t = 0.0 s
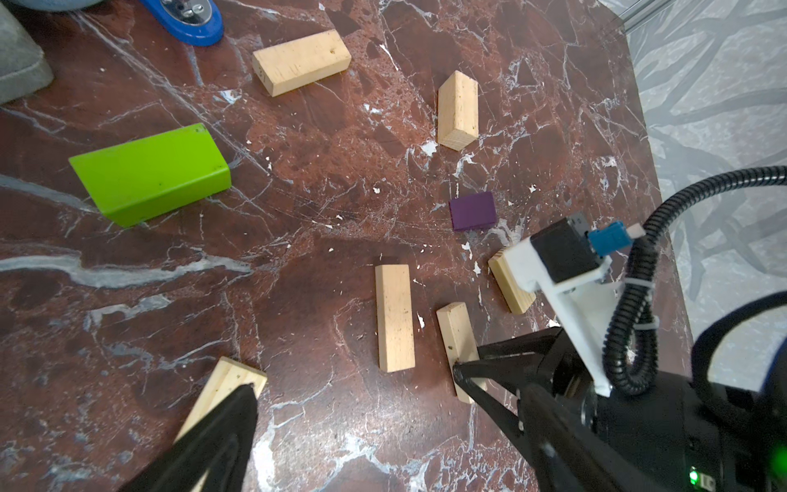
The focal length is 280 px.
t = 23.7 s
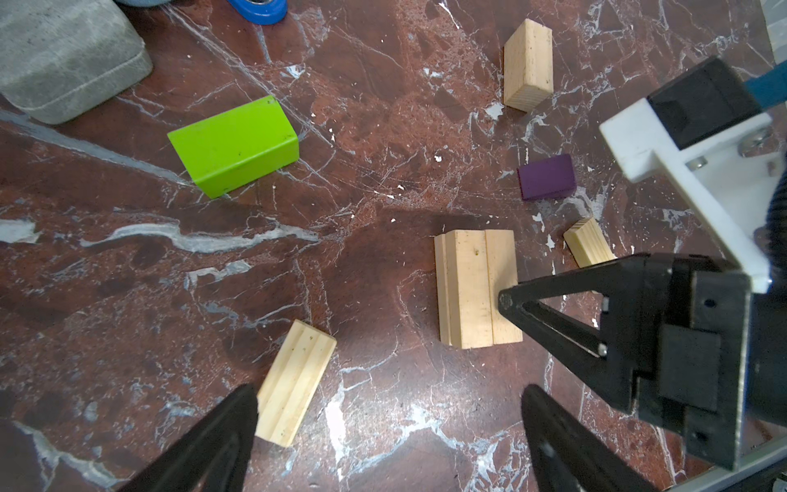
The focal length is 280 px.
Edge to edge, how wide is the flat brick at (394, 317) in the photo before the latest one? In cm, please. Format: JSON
{"answer_cm": 2.8}

